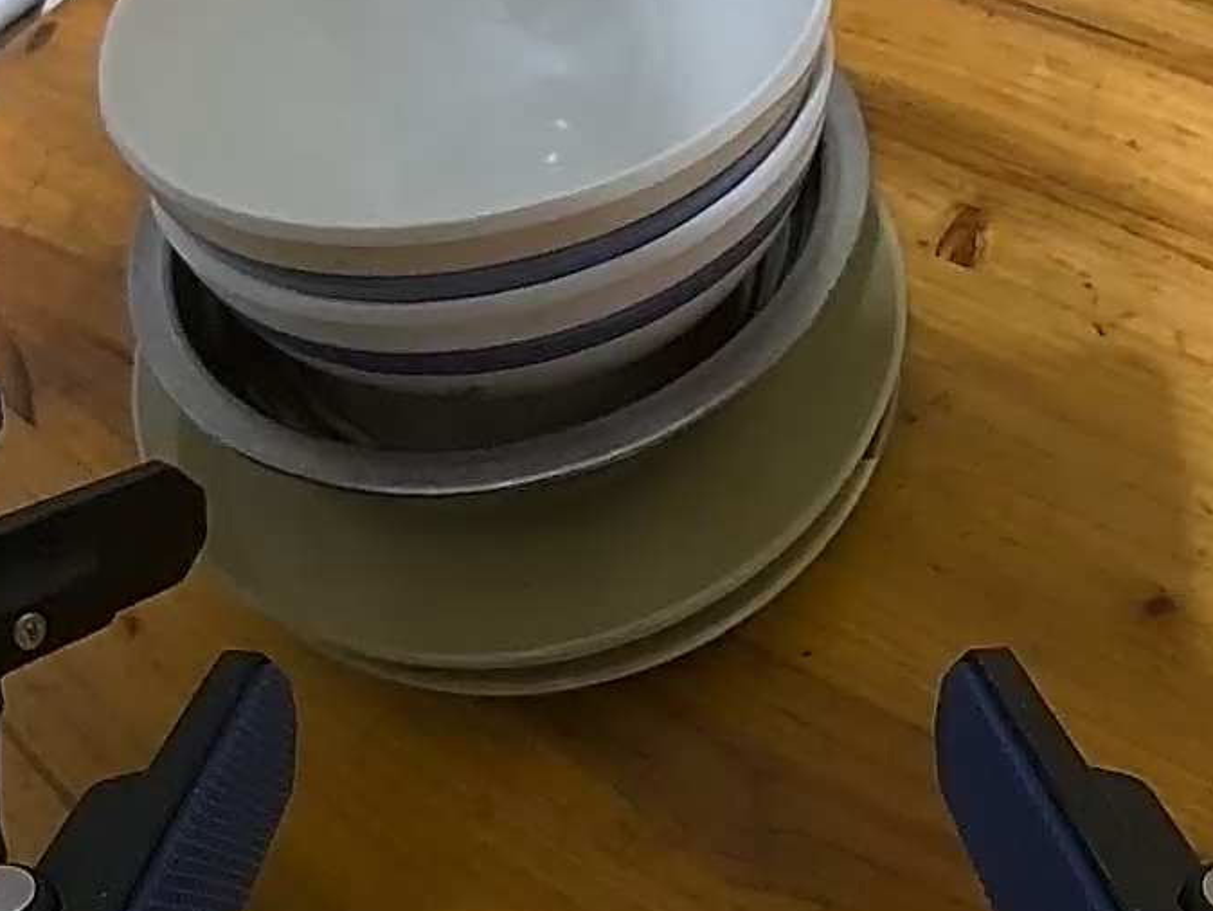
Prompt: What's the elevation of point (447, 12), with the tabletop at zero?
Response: Its height is 7.6 cm.

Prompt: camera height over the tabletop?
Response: It's 18.8 cm up.

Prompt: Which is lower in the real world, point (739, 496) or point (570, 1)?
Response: It's point (739, 496).

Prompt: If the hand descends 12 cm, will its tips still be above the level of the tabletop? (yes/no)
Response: No.

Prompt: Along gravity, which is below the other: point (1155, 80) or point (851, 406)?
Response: Point (1155, 80) is lower.

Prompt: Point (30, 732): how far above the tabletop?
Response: Its height is 0.0 cm.

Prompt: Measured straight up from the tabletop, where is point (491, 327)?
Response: It's 8.1 cm up.

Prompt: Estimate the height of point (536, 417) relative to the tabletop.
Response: Its height is 6.2 cm.

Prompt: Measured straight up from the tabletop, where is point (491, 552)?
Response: It's 3.4 cm up.

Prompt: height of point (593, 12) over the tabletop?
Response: It's 7.5 cm up.

